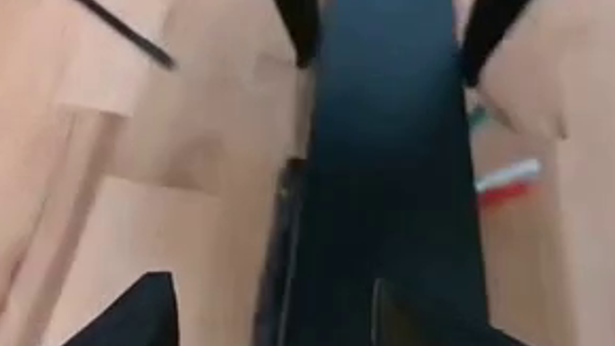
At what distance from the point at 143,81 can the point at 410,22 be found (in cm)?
11.2

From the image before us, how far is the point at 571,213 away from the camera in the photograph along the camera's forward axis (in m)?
0.275

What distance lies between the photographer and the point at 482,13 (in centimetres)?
22.7

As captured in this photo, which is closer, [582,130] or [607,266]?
[607,266]

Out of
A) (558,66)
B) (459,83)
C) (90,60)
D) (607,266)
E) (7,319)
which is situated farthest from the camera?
(558,66)

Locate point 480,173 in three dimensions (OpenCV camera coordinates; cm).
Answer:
(6.6, 0.0, 28.0)

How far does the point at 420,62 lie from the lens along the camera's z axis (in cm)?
23.6

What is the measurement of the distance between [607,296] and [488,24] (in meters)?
0.105

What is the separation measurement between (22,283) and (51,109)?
0.261ft

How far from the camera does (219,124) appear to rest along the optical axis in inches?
10.93

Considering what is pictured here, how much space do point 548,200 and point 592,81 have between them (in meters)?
0.075

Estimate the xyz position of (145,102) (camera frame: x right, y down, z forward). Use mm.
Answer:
(-67, -29, 279)

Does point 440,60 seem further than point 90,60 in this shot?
No

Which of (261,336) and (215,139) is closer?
(261,336)

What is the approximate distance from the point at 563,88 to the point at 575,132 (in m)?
0.026

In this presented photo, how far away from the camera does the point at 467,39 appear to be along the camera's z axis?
0.777ft

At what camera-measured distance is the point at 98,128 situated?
26.7 cm

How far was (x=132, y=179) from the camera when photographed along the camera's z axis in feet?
0.836

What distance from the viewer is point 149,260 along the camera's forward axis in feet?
0.773

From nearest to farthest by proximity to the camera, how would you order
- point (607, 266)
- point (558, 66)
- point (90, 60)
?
point (607, 266)
point (90, 60)
point (558, 66)

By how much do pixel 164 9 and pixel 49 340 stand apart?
166 millimetres

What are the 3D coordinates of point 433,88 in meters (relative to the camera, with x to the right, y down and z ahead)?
(0.040, -0.027, 0.229)

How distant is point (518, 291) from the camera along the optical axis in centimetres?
25.0
